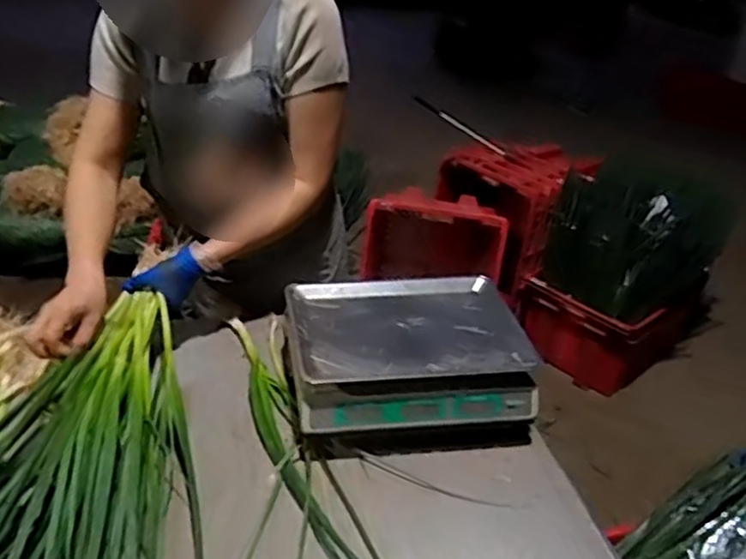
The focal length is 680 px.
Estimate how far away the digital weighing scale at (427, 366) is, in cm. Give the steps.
Edges: (289, 358), (540, 360)
True span ~ 39.2 cm
Span in the image = sqrt((540 - 289)**2 + (360 - 358)**2) = 251 px
Depth = focal length * true span / span in the image = 680 * 39.2 / 251 = 106.2 cm
